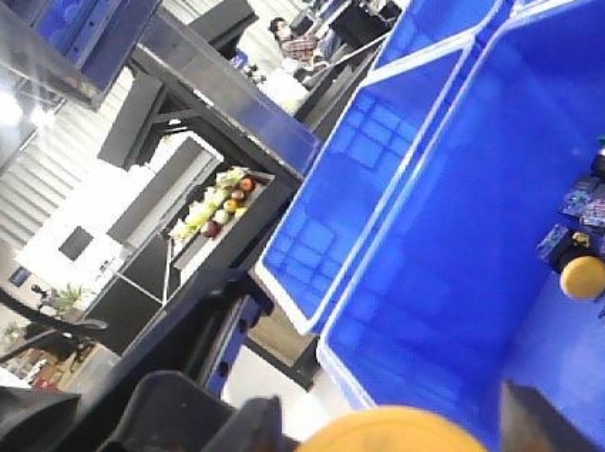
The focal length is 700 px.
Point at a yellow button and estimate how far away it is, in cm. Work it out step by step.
Pixel: (587, 273)
Edge pixels: (585, 256), (585, 299)
Span in pixels = 299 - 256 = 43 px
Physical span ≈ 3.5 cm
Distance = focal length × physical span / span in pixels = 700 × 3.5 / 43 = 57.0 cm
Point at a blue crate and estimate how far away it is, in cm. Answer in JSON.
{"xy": [340, 206], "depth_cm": 101.7}
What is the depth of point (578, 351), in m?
0.55
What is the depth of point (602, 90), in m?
0.57
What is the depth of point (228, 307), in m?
0.21
